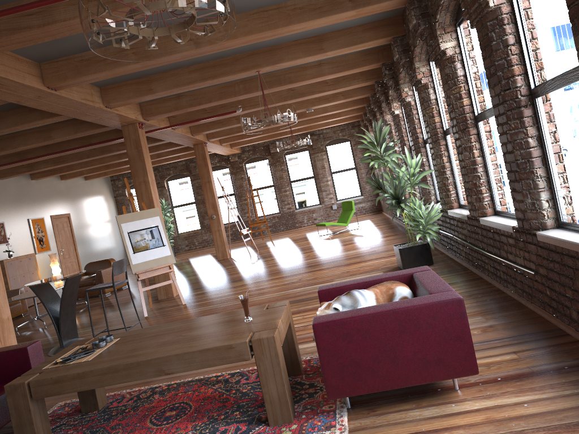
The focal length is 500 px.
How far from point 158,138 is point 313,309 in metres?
6.48

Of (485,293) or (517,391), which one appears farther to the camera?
(485,293)

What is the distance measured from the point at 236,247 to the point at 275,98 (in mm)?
6995

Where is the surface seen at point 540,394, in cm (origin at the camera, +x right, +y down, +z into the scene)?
(137, 109, 272)

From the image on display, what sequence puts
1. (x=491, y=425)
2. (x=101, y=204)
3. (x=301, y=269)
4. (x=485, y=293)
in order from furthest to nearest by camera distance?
(x=101, y=204)
(x=301, y=269)
(x=485, y=293)
(x=491, y=425)

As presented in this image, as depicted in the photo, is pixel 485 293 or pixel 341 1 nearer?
pixel 485 293

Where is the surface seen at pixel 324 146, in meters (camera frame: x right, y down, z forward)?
(1.22, -1.65, 17.52)

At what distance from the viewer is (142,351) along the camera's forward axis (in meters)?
3.26

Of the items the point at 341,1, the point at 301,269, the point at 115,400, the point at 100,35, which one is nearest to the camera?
the point at 100,35

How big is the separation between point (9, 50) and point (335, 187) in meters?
13.9

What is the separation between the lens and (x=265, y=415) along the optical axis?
3149mm

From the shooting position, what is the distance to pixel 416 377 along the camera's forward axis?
9.22ft

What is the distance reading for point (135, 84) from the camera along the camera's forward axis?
23.3ft

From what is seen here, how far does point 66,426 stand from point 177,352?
4.50 feet

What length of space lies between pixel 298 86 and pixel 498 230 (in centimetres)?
600

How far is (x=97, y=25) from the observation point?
2376 mm

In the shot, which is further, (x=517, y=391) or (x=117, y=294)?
(x=117, y=294)

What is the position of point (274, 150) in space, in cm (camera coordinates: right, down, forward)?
(-52, -153, 1749)

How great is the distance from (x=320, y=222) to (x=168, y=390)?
1380 cm

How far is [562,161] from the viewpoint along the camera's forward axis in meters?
3.46

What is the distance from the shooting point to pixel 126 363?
3056 millimetres

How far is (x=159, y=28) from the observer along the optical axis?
9.37ft

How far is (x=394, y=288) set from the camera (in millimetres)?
3395
